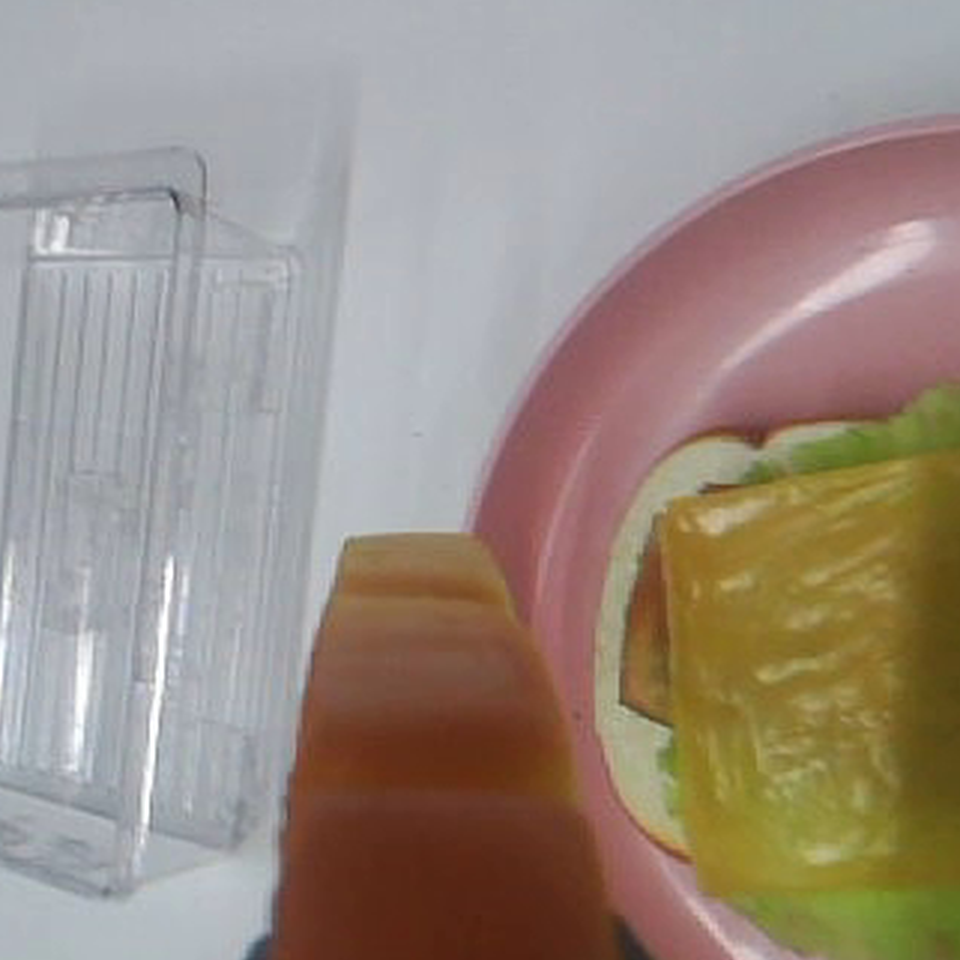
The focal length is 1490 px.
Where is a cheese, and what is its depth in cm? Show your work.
Position in the image: (910, 656)
Opposite edges: (889, 461), (927, 886)
Size in pixels = sqrt((927 - 889)**2 + (886 - 461)**2) = 427 px
Physical size ~ 7.9 cm
Depth = focal length * physical size / size in pixels = 1490 * 7.9 / 427 = 27.6 cm
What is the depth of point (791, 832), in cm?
28.8
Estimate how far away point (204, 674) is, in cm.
43.5
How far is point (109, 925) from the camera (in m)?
0.46
